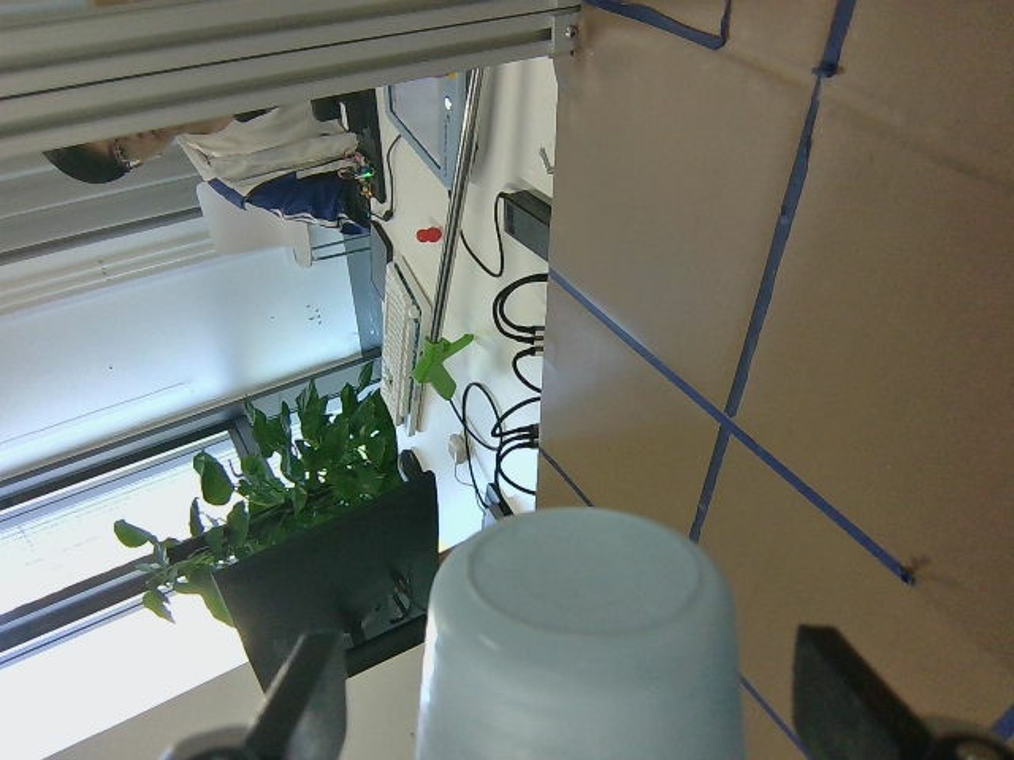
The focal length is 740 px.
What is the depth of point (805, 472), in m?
0.493
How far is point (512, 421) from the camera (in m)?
0.991
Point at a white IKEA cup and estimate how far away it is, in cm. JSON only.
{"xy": [582, 626], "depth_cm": 12.4}
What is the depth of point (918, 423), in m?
0.404
